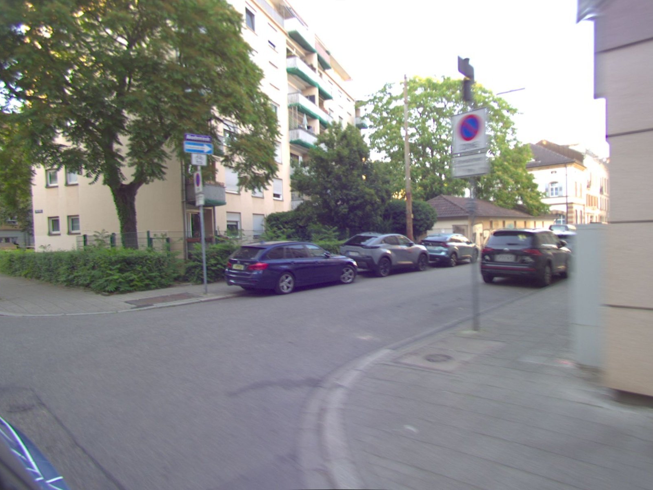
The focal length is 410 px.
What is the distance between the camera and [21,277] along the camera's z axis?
1915 centimetres

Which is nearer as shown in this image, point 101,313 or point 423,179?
point 101,313

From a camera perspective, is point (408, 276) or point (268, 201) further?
point (268, 201)

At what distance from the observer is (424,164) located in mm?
39373

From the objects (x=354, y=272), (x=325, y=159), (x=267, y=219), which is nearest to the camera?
(x=354, y=272)

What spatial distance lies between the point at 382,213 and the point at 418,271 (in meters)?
5.39

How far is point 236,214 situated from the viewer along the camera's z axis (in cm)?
2619

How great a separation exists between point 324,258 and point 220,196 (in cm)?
1235

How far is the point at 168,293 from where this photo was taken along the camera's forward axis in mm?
12005

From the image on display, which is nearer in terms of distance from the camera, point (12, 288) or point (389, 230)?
point (12, 288)

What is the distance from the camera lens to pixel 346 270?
43.6ft

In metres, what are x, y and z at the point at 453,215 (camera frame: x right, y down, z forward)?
(9.28, -2.10, 29.25)

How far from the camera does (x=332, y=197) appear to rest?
2041cm

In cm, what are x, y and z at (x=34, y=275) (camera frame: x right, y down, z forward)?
(-1198, 121, 1723)

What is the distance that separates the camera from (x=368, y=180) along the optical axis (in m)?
22.2

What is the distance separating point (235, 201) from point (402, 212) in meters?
10.5

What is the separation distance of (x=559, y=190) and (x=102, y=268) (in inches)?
2153

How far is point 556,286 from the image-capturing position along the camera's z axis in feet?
39.5

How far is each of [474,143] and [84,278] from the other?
39.0ft

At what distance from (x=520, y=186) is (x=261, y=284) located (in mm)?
34301

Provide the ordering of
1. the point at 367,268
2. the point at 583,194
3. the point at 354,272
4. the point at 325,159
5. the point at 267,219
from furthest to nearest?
the point at 583,194 → the point at 267,219 → the point at 325,159 → the point at 367,268 → the point at 354,272

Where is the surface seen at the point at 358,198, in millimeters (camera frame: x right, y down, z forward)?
(1622, -2239, 20133)

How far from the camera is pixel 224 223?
24.9 meters
